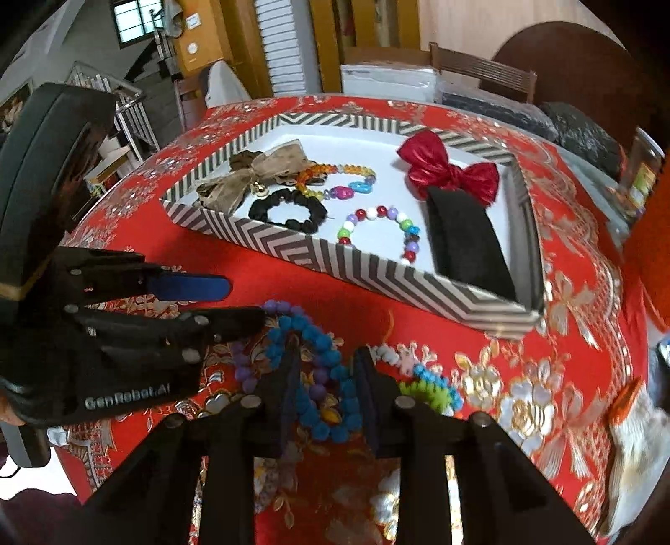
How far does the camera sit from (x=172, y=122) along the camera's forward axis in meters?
2.113

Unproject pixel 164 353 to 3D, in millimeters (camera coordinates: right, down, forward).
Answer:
(-56, 24, 76)

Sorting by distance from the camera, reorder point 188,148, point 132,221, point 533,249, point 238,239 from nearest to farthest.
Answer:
point 533,249
point 238,239
point 132,221
point 188,148

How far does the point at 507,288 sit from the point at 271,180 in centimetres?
23.5

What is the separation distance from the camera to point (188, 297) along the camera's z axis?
0.153 m

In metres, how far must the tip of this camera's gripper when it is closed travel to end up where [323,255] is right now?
0.062

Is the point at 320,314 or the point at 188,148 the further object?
the point at 188,148

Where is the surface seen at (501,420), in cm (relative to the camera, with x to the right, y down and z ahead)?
(10.2, 7.6, 10.5)

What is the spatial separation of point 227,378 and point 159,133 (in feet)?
10.156

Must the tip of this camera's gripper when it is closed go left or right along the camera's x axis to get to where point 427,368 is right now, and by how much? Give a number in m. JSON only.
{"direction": "right", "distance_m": 0.058}

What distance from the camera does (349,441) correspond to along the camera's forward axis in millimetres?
114

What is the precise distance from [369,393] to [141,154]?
8.560 ft

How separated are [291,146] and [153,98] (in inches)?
139.20

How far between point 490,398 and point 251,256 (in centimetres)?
19.5

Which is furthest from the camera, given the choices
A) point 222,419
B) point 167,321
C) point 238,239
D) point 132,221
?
point 132,221

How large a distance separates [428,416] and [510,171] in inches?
11.42

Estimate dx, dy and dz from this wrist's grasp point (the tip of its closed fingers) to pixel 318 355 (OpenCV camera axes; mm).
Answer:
(-4, 1, 8)

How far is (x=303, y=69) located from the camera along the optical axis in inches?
33.23

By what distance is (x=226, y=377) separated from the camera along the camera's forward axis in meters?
0.142

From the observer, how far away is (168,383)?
72mm

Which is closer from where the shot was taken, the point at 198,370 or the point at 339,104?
the point at 198,370

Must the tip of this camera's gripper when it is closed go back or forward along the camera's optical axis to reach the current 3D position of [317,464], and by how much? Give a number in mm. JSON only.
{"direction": "back", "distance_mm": 21}

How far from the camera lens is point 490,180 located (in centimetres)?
19.7

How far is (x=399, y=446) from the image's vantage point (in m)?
0.061

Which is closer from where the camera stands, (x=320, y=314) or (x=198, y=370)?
(x=198, y=370)

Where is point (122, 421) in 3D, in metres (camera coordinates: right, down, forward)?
(-0.146, 0.097, 0.123)

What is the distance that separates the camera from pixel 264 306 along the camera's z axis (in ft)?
0.529
